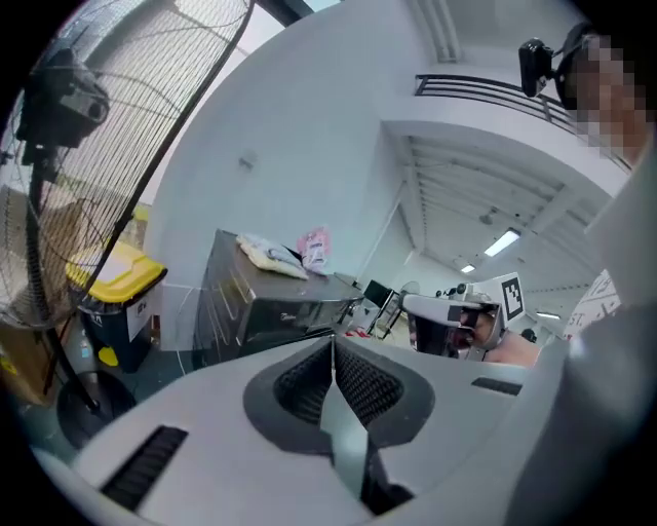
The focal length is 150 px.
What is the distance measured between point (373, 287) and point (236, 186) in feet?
8.482

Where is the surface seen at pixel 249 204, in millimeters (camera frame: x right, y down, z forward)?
(-478, -339, 839)

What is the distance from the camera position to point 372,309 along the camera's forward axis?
1.846m

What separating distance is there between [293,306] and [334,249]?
51.28 inches

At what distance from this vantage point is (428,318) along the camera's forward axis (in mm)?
164

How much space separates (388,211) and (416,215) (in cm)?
129.9

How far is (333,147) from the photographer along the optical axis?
1027 millimetres

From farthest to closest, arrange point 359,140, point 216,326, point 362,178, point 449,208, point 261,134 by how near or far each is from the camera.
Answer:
point 449,208
point 362,178
point 359,140
point 261,134
point 216,326

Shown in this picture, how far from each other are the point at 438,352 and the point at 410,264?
5.843 m

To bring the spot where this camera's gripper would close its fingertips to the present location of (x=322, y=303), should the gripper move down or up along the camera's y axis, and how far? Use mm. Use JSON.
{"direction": "down", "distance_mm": 73}

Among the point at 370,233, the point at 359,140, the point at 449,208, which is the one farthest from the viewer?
the point at 449,208

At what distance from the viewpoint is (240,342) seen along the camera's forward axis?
0.299 meters

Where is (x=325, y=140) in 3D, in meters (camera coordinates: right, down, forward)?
(-0.027, -0.882, 0.957)

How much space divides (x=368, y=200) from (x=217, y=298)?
170.3 cm

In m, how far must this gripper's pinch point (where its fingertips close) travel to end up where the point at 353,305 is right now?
0.549

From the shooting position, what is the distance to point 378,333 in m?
3.129

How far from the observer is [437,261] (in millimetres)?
4872

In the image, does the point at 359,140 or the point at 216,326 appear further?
the point at 359,140

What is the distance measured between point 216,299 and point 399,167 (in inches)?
97.70

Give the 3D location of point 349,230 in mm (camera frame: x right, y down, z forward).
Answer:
(220, -341, 1689)

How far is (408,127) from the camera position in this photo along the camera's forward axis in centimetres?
113.1

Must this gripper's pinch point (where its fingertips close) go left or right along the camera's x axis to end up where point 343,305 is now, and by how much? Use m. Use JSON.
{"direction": "right", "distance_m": 0.043}

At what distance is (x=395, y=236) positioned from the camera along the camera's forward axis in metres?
3.284

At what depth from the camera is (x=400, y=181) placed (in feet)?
6.910

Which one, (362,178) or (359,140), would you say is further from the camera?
(362,178)

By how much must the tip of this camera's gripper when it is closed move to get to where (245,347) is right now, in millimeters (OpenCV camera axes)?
(-201, 147, 194)

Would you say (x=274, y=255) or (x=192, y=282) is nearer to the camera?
(x=274, y=255)
